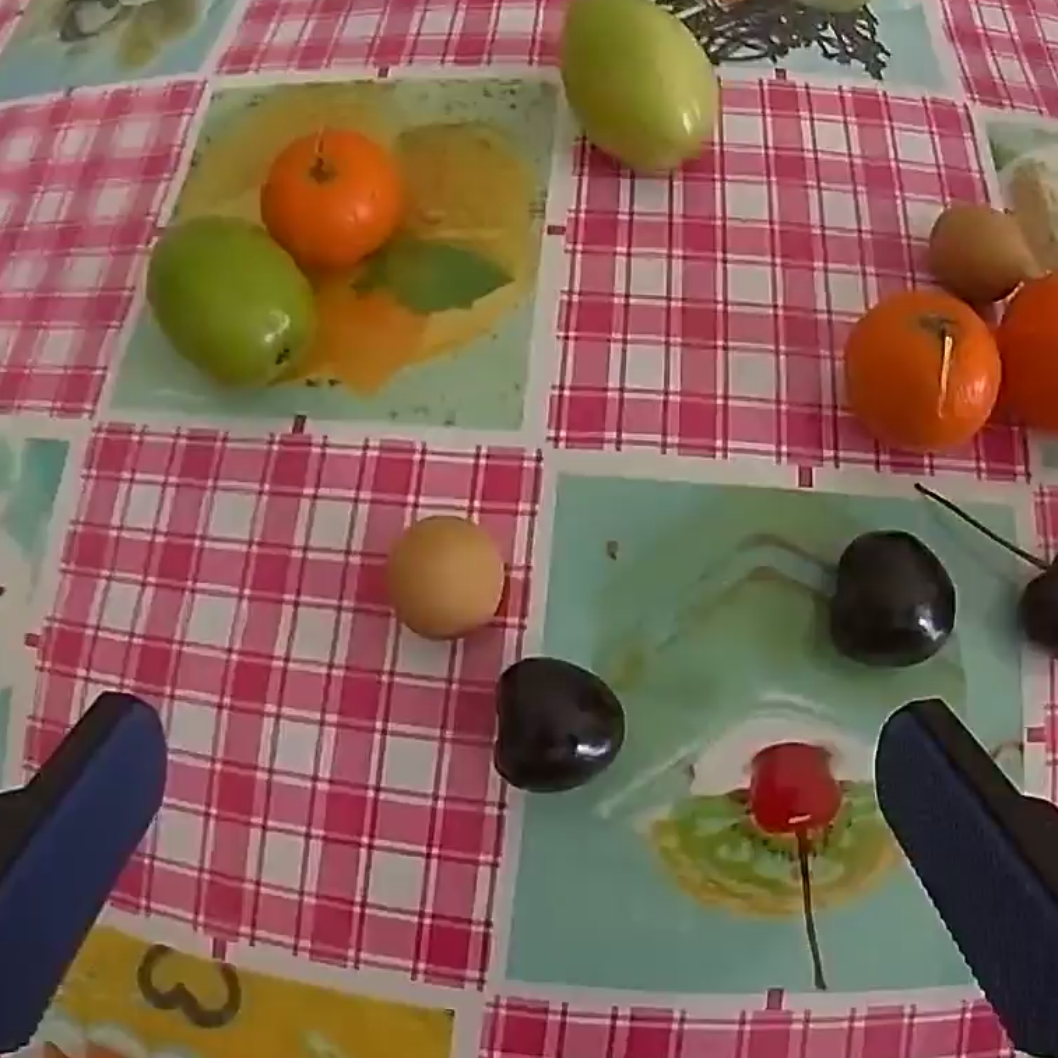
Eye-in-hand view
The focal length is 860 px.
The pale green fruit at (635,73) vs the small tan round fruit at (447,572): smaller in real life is the small tan round fruit.
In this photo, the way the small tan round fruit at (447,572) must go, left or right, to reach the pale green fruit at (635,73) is right.
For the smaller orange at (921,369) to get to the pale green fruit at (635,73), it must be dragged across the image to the left.
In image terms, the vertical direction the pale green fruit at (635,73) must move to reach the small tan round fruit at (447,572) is down.
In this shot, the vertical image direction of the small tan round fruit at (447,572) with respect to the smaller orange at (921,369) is down.
